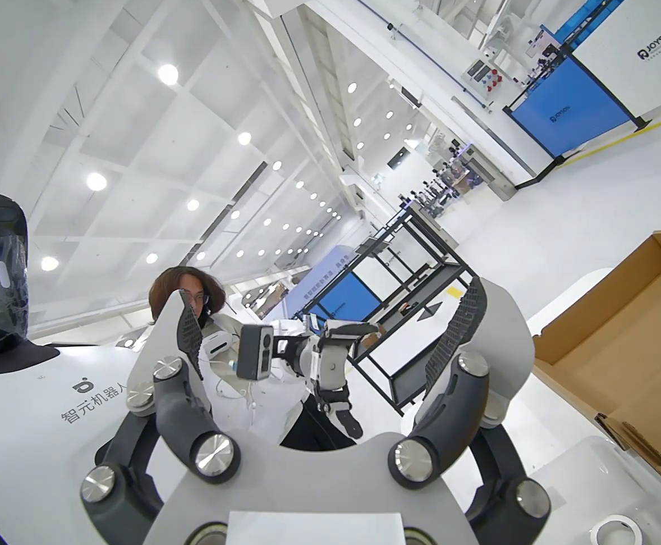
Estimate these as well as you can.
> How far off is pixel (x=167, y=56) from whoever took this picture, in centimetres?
Around 267.3 cm
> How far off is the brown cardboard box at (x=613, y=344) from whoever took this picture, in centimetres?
Around 41.6 cm
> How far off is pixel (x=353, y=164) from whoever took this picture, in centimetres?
Around 580.3 cm
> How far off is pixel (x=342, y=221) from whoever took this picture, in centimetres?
Around 589.1 cm
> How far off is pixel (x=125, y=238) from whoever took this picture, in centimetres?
Around 369.4 cm
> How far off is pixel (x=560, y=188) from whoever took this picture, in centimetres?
Around 294.2 cm
